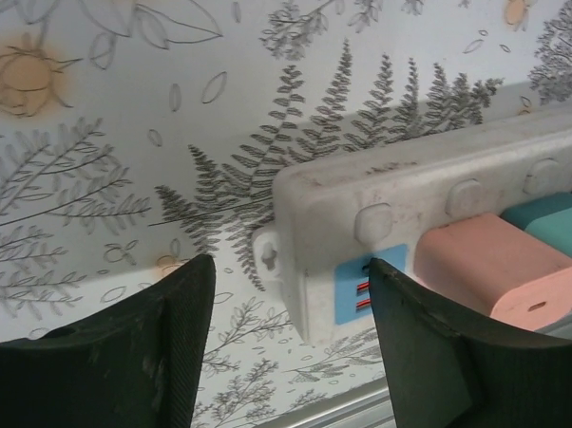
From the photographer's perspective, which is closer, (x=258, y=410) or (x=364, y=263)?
(x=364, y=263)

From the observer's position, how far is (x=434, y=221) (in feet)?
0.497

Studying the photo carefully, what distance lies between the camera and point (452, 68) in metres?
0.157

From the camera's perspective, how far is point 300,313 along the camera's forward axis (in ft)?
0.502

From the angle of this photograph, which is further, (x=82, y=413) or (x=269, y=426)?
(x=269, y=426)

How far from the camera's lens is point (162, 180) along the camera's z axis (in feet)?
0.447

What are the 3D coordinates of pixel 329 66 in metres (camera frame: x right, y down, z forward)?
(0.016, -0.055, 0.138)

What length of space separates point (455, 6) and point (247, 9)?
0.274 feet

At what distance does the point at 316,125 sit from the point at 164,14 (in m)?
0.065

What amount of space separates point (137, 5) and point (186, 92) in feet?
0.092

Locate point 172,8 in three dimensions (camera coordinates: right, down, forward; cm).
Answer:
(-3.4, -6.2, 11.2)

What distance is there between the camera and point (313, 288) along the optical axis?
0.145 m

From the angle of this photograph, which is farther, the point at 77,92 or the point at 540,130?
the point at 540,130

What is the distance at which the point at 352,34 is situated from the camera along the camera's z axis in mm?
135

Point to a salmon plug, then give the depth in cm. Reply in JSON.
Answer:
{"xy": [495, 269], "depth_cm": 12.8}

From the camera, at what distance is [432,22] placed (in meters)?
0.144

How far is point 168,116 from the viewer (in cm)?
12.6

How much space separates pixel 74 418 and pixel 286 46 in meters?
0.120
